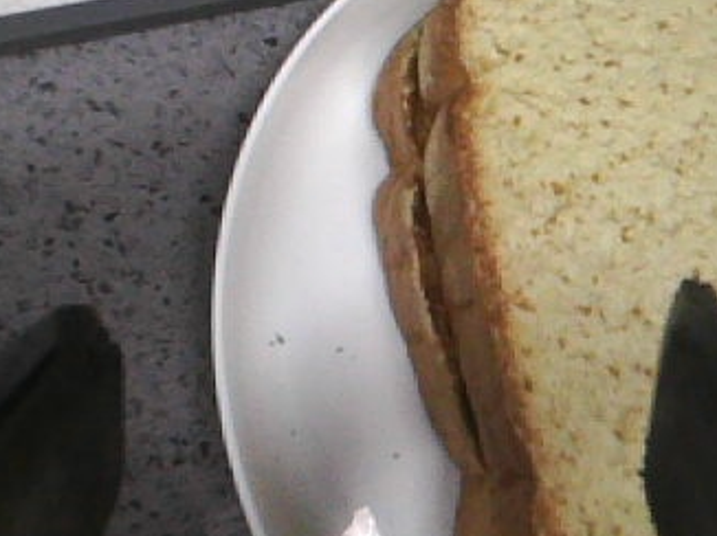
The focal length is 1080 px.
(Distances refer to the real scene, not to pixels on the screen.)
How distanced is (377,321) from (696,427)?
11.2 centimetres

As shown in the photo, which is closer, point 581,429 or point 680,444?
point 680,444

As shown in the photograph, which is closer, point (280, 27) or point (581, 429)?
point (581, 429)

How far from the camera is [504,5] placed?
20.3cm

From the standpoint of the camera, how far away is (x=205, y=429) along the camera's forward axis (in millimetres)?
204

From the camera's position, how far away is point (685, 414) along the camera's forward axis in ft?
0.359

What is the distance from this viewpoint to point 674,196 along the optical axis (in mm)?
202

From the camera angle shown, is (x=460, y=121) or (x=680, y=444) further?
(x=460, y=121)

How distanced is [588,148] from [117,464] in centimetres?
11.4

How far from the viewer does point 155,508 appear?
199 mm

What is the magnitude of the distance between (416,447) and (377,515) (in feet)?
0.047

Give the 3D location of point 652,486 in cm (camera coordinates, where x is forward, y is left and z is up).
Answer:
(11.9, -3.2, -2.4)

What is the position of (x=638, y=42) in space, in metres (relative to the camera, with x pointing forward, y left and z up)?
(0.208, -0.056, 0.044)

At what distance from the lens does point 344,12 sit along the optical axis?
210 millimetres

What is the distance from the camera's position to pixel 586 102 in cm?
20.2

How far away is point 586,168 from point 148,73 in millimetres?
89

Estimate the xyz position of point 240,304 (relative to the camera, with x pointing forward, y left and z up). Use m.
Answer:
(0.192, 0.021, -0.006)

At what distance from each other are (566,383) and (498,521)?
27 mm

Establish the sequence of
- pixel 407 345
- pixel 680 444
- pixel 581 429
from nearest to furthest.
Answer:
pixel 680 444 → pixel 581 429 → pixel 407 345

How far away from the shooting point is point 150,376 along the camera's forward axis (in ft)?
0.666

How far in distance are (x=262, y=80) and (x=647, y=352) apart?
9.4 cm

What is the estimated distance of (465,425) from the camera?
7.91 inches

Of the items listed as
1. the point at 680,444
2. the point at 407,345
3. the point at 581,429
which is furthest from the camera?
the point at 407,345
